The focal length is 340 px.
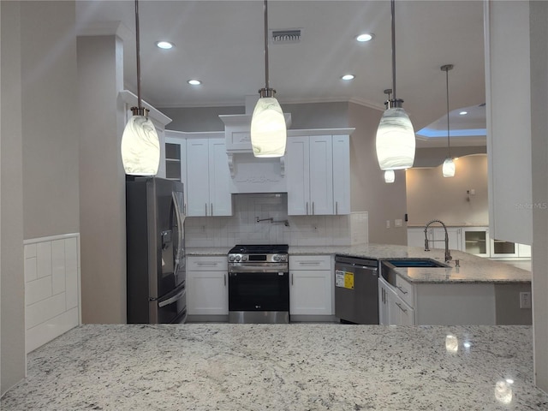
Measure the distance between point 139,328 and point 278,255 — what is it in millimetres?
2522

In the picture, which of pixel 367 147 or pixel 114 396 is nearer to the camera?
pixel 114 396

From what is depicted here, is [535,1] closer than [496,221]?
Yes

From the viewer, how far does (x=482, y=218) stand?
788cm

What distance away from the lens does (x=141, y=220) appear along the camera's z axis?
2.78 metres

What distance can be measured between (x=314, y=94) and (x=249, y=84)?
0.88 meters

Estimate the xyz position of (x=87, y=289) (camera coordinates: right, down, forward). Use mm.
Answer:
(-1484, 672, 2701)

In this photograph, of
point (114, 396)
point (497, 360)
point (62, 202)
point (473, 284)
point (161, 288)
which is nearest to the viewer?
point (114, 396)

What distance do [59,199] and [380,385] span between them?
1.40m

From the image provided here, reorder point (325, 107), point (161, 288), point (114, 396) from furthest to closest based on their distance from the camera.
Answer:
1. point (325, 107)
2. point (161, 288)
3. point (114, 396)

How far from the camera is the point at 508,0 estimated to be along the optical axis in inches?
42.1

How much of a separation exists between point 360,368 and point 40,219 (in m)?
1.29

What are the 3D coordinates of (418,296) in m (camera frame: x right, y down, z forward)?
(1.05, 0.66, 2.46)

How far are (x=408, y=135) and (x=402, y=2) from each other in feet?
6.17

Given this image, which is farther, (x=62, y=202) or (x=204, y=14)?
(x=204, y=14)

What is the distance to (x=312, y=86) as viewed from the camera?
3984mm

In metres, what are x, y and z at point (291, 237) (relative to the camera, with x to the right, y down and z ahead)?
(0.24, 0.43, 4.56)

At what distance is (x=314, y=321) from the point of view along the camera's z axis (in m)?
4.05

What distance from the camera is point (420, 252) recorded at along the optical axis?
3.69 metres

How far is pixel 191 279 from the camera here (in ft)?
13.4

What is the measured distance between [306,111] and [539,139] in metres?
3.73

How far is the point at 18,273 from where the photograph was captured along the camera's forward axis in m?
1.09

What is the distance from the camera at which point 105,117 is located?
8.85 ft
